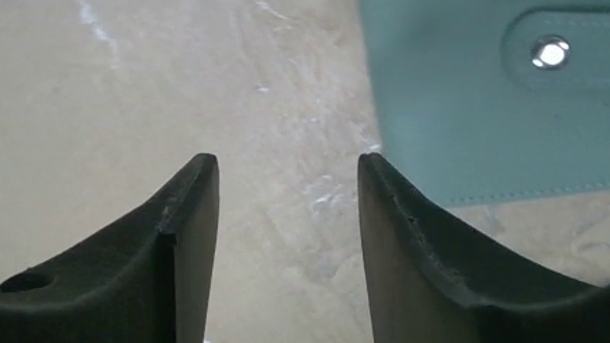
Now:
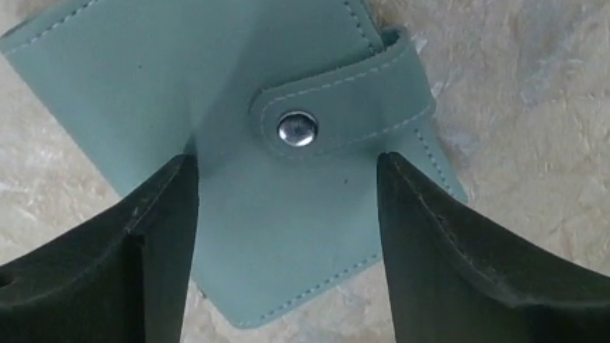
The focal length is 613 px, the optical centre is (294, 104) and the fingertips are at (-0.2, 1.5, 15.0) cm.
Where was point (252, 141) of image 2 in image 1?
[499, 53]
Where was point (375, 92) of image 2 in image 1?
out of view
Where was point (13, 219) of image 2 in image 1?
[257, 37]
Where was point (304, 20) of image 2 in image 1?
out of view
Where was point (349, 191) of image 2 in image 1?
[555, 126]
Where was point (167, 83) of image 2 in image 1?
out of view
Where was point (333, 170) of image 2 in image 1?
[552, 102]
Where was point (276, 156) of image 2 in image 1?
[511, 73]
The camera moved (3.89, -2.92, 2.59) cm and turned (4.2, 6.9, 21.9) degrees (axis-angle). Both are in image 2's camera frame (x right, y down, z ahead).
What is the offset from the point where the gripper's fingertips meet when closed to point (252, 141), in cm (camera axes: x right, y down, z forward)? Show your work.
In image 1: (499, 53)
Lens distortion: small
Corrected for the turn = (499, 53) rotated by (-4.2, -6.9, -21.9) degrees = (396, 41)
Parallax in x = 396 - 252 = 144 px
Pixels from centre = 396 - 294 = 102 px
Depth = (focal length * move right - pixels from centre * move ahead) / parallax = (613 * 3.89 - 102 * 2.59) / 144 = (2384.57 - 264.18) / 144 = 2120.39 / 144 = 14.7 cm
Right of the camera = (x - centre x) * depth / focal length = (252 - 294) * 14.7 / 613 = -1.0 cm
Down from the camera = (y - centre y) * depth / focal length = (141 - 104) * 14.7 / 613 = 0.9 cm
From the fingertips = (right, down, depth) - fingertips = (-1.0, 0.9, 14.7) - (-0.2, 1.5, 15.0) = (-0.8, -0.6, -0.3) cm
Would the fingertips close on that exact spot? yes
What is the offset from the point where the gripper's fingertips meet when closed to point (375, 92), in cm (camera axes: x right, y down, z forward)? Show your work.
In image 1: out of view, so can't triangulate
Estimated depth ~ 14.7 cm
Right of the camera = (x - centre x) * depth / focal length = (375 - 294) * 14.7 / 613 = 1.9 cm
Down from the camera = (y - centre y) * depth / focal length = (92 - 104) * 14.7 / 613 = -0.3 cm
From the fingertips = (right, down, depth) - fingertips = (1.9, -0.3, 14.7) - (-0.2, 1.5, 15.0) = (2.1, -1.8, -0.3) cm
Would the fingertips close on that exact spot? maybe
